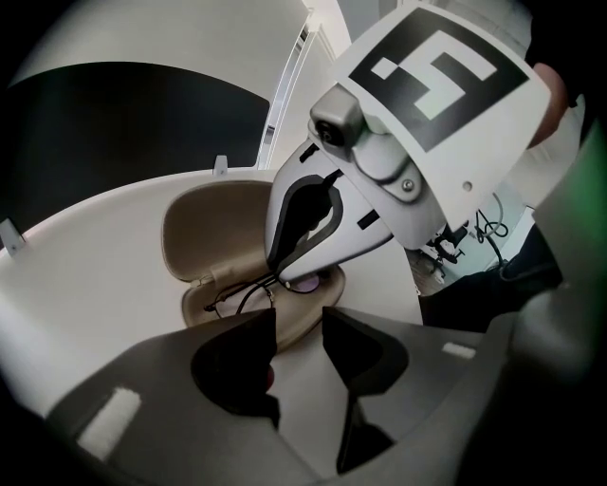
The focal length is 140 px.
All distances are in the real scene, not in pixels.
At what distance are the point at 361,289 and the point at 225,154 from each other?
48.5 cm

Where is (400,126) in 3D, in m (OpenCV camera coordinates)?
(0.058, -0.065, 0.059)

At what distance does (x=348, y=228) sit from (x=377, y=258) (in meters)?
0.23

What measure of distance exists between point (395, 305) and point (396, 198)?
0.19 m

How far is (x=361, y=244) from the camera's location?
103 millimetres

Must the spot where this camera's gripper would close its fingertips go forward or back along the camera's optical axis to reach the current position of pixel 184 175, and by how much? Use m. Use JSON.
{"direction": "forward", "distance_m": 0.182}

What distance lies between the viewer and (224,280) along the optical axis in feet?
0.40

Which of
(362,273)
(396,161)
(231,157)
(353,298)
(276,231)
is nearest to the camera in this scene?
(396,161)

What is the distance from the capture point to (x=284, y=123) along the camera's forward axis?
79.0cm

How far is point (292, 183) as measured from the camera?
0.396ft

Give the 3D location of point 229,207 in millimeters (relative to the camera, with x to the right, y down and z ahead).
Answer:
(-60, -27, 112)

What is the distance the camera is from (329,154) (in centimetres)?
10.5

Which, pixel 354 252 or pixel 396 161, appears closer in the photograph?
pixel 396 161

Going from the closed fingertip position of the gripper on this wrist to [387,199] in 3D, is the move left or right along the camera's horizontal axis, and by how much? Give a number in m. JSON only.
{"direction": "right", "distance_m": 0.053}

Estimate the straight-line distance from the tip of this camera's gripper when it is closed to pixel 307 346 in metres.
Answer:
0.05

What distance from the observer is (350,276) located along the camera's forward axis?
21.6 cm

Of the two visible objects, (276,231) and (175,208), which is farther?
(276,231)

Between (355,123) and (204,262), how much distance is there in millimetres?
160

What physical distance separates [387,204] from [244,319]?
0.11 metres

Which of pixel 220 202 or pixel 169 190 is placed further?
pixel 169 190

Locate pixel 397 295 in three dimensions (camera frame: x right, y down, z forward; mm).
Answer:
(171, 98, 212)

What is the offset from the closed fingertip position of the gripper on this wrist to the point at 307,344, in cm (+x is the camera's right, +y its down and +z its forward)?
(-0.1, 4.5, 0.8)

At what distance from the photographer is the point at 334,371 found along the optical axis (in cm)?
10.3

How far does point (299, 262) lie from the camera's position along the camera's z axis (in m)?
0.12

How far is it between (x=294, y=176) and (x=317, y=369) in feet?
0.57

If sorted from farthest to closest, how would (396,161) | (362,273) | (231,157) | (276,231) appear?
(231,157)
(362,273)
(276,231)
(396,161)

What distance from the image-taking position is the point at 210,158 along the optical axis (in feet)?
1.07
